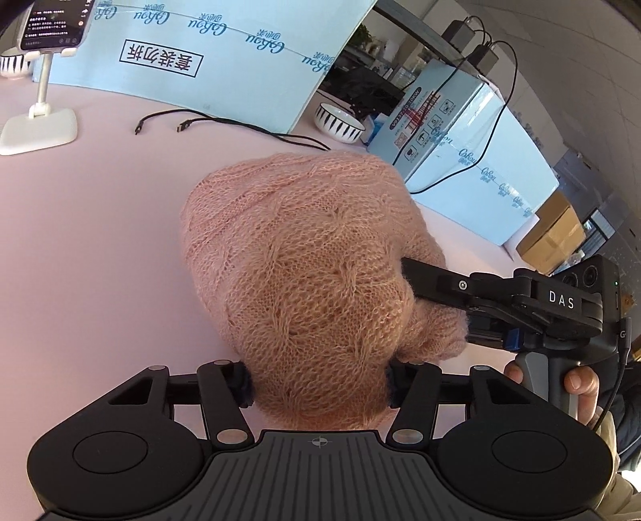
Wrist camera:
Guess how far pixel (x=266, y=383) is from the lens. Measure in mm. 106mm from the camera.
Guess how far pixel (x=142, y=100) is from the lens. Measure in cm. Around 31.5cm.
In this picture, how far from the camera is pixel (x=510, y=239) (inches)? 29.5in or so.
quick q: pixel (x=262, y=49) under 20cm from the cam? nope
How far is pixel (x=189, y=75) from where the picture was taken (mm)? About 317mm from the camera.
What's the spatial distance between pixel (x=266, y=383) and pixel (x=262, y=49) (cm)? Around 40.9cm, point to point.
